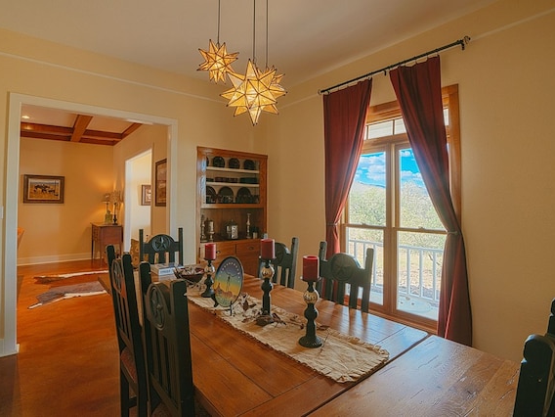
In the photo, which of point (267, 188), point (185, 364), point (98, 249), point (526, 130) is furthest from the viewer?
point (98, 249)

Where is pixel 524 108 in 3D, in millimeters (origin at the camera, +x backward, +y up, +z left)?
(-2189, 717, -1764)

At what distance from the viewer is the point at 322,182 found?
3561 millimetres

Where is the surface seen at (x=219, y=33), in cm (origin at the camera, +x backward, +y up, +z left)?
(-272, 160, 53)

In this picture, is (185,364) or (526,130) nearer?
(185,364)

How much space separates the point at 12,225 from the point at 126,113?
1515 millimetres

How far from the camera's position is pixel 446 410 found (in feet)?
2.91

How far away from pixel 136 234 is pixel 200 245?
3561 mm

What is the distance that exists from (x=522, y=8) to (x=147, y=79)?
11.3ft

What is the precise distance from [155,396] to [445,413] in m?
1.11

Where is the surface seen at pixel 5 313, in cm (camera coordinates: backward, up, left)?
(-260, -93, 242)

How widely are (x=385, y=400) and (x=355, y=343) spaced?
1.17 feet

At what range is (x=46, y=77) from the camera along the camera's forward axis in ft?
9.09

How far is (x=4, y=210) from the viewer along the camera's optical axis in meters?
2.58

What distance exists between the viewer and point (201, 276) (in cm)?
218

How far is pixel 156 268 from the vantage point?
7.99 feet

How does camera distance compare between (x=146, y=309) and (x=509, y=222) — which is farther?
(x=509, y=222)

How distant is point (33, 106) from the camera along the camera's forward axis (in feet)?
8.93

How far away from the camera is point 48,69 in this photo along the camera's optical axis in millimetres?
2786

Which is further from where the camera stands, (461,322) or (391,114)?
(391,114)

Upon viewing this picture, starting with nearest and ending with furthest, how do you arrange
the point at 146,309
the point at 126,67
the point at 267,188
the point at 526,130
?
1. the point at 146,309
2. the point at 526,130
3. the point at 126,67
4. the point at 267,188

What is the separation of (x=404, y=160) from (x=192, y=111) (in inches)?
99.1

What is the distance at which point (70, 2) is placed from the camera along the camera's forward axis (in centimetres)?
228
